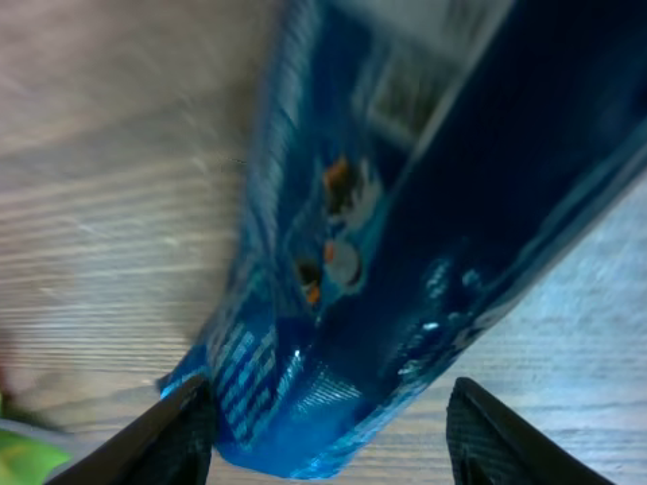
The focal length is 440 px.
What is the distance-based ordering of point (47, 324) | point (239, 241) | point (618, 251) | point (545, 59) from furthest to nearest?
point (47, 324) → point (239, 241) → point (618, 251) → point (545, 59)

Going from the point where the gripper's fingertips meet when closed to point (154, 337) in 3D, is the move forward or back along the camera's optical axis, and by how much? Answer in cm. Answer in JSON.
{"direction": "forward", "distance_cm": 5.6}

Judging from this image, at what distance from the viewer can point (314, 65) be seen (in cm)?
7.6

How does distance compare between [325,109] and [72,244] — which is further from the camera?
[72,244]

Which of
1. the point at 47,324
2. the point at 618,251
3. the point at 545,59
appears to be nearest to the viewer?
the point at 545,59

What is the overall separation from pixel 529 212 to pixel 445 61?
0.030 metres

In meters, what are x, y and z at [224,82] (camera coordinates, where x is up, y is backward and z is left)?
(0.031, -0.086, 0.019)

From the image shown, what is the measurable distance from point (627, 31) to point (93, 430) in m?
0.257

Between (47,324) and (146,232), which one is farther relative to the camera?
(47,324)

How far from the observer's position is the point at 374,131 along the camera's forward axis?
0.076 m

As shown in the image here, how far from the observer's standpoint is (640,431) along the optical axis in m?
0.117

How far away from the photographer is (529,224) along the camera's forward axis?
7.9 centimetres

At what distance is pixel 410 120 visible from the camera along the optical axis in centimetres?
7.3

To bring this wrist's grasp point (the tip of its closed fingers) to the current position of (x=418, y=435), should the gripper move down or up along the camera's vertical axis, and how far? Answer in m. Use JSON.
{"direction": "down", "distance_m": 0.031}

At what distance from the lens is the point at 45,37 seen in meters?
0.089

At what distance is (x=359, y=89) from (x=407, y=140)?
12 millimetres

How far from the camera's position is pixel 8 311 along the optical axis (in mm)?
166

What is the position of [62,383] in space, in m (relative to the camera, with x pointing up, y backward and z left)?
(-0.063, -0.195, 0.116)

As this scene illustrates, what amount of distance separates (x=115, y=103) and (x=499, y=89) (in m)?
0.078

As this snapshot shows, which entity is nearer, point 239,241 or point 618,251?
point 618,251

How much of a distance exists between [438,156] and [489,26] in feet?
0.068

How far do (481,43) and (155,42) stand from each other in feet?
0.197

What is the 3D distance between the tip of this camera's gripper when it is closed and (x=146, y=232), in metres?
0.066

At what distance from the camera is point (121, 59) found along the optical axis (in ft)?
0.289

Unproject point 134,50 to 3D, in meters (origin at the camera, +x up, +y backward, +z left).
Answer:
(0.038, -0.086, 0.037)

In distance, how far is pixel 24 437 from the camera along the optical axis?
23.5cm

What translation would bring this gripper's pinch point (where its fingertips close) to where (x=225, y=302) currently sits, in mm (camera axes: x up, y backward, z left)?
(17, -31, 29)
